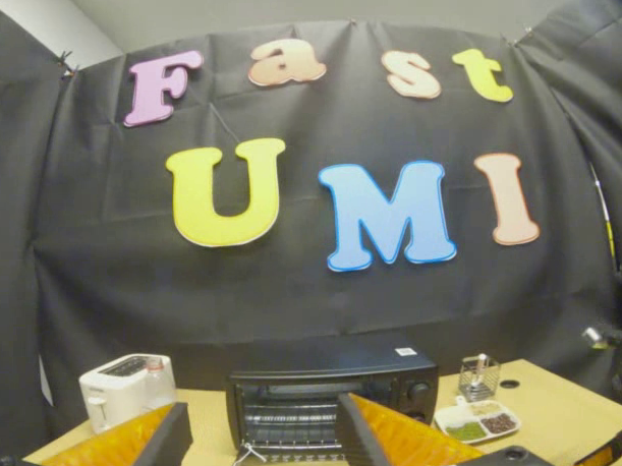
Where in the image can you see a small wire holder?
(477, 376)

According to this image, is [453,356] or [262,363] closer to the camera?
[262,363]

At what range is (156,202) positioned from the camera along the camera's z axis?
875 millimetres

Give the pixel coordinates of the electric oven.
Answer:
(330,394)

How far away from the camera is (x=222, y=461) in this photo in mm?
440

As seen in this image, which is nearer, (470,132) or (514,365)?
(514,365)

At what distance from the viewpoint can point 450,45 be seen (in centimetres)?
102.0

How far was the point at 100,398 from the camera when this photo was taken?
0.440 meters

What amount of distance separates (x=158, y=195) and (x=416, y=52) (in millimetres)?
1091

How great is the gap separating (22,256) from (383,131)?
1.210 meters

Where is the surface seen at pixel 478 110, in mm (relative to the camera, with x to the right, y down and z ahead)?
(614, -496, 970)

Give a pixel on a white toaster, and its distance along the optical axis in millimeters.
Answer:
(124, 387), 459 millimeters

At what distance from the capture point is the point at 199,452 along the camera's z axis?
18.21 inches

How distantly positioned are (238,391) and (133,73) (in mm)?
1285

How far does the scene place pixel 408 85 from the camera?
97.3 cm

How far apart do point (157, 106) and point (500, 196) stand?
1185mm

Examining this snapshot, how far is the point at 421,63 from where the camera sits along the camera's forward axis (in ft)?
3.259

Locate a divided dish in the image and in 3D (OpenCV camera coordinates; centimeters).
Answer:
(475, 421), at (36.8, 42.1, 50.2)

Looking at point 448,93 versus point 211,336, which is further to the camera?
point 448,93

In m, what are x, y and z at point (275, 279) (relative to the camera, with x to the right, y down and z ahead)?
(-0.093, 0.139, 0.851)

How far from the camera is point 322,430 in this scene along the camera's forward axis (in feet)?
1.669
